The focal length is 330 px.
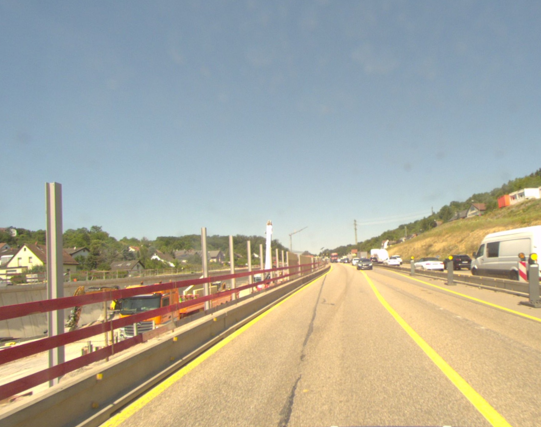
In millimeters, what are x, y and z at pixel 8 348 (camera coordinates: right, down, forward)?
(-20048, 10858, 29627)

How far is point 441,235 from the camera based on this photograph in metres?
73.2

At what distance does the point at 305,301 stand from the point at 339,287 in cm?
520

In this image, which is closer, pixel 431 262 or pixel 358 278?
pixel 358 278

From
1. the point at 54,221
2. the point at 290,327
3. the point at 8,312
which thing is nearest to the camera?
the point at 290,327

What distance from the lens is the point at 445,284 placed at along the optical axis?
1535 cm

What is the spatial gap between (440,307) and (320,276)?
18.7 meters

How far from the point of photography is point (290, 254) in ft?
178

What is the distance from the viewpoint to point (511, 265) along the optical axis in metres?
12.7

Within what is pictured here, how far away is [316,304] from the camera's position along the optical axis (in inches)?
461

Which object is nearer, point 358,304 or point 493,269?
point 358,304

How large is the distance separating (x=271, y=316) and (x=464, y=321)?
17.4 ft

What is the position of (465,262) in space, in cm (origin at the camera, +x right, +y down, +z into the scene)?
(1790, 429, 2748)

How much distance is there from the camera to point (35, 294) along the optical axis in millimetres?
35858

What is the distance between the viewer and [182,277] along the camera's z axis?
66.2 metres

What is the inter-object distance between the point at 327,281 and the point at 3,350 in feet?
81.6

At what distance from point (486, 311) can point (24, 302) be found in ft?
127

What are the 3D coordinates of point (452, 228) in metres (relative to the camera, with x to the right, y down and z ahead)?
(41.41, 3.02, 69.22)

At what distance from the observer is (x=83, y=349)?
5013mm

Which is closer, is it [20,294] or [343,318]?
[343,318]

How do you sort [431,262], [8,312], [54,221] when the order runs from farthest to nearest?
[8,312] → [431,262] → [54,221]

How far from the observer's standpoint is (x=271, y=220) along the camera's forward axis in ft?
238

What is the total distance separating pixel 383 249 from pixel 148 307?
204 ft
